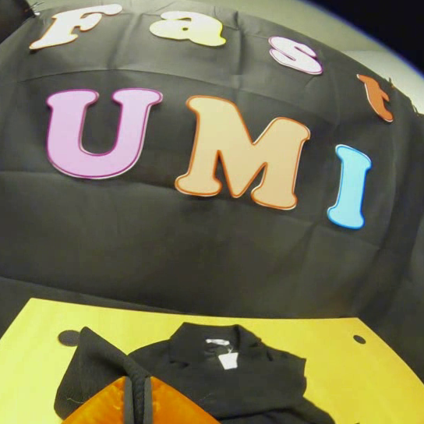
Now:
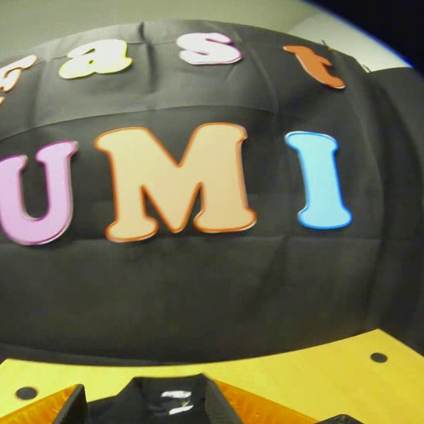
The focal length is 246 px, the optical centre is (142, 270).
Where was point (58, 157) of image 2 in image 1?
[139, 101]
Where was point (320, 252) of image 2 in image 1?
[335, 243]
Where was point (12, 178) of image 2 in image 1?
[77, 110]
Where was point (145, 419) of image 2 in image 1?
[202, 363]
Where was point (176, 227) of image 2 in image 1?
[236, 193]
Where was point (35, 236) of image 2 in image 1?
[89, 170]
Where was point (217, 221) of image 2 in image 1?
[268, 197]
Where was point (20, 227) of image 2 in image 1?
[72, 159]
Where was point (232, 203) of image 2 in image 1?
[284, 186]
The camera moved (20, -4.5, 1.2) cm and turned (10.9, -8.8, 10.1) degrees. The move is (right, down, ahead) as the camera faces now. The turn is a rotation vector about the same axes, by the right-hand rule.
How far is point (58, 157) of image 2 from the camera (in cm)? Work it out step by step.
Match in image 1: (139, 101)
Lens distortion: too large to triangulate
Depth by eye ≈ 53.1 cm
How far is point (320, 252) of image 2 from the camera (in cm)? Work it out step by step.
Match in image 1: (335, 243)
Lens distortion: too large to triangulate
Depth by eye ≈ 45.0 cm
